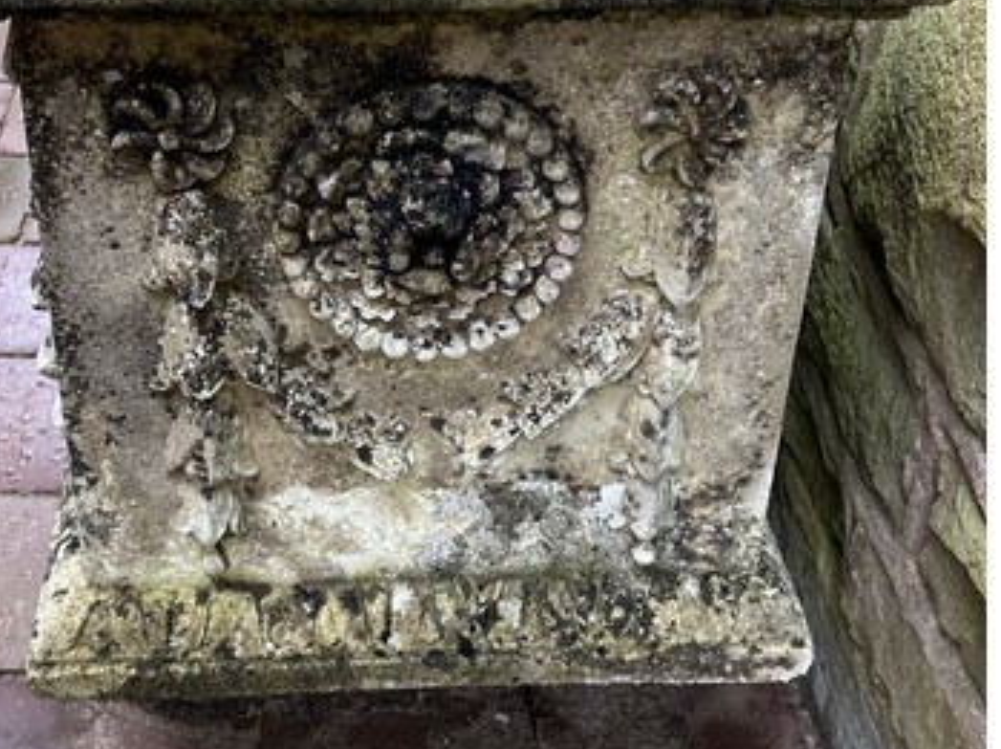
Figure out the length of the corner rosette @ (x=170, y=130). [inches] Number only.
2.0

